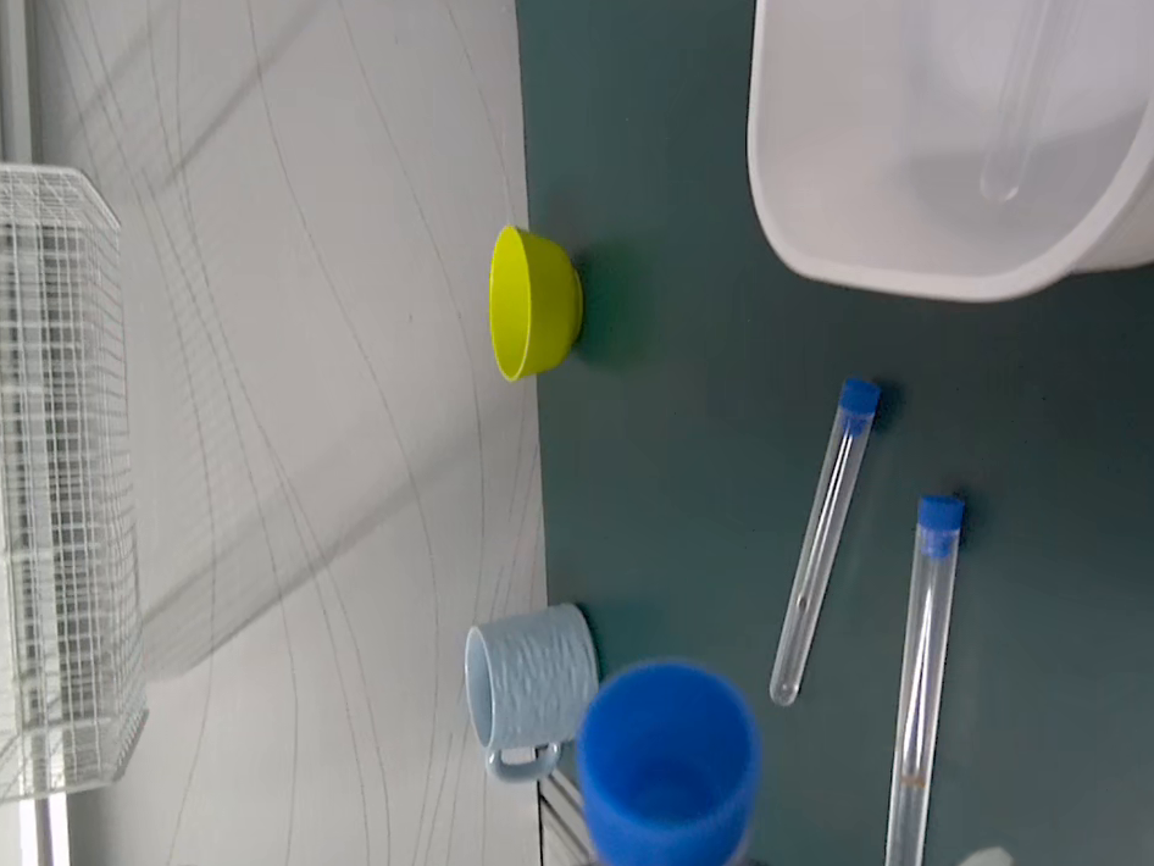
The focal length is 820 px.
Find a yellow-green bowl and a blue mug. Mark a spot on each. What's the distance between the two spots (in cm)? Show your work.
Yellow-green bowl: pixel (534, 282), depth: about 60.4 cm
Blue mug: pixel (526, 654), depth: about 61.1 cm
Difference across the image: about 25.7 cm
Depth difference = 61.1 - 60.4 = 0.7 cm
Total distance = sqrt(difference across the image^2 + depth difference^2) = sqrt(25.7^2 + 0.7^2) = 25.7 cm
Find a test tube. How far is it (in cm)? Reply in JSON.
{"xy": [860, 399], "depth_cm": 33.9}
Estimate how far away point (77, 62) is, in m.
0.637
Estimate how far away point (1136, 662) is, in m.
0.247
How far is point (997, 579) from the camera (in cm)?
29.1
